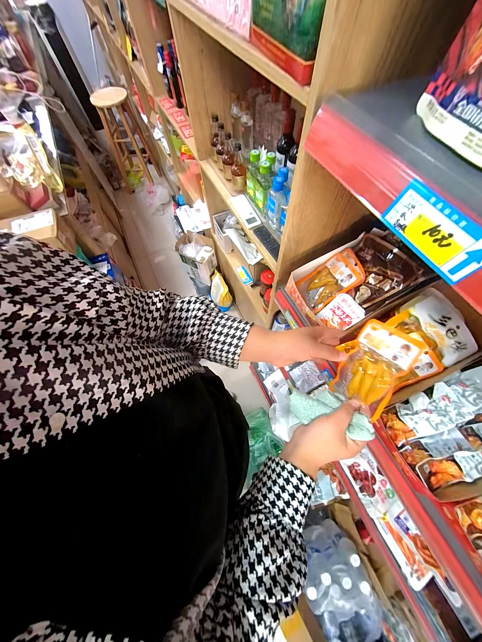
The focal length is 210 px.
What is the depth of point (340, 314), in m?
0.479
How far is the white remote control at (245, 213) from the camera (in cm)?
65.2
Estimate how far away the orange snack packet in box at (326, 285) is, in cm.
52.4
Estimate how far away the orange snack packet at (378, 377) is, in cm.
33.2
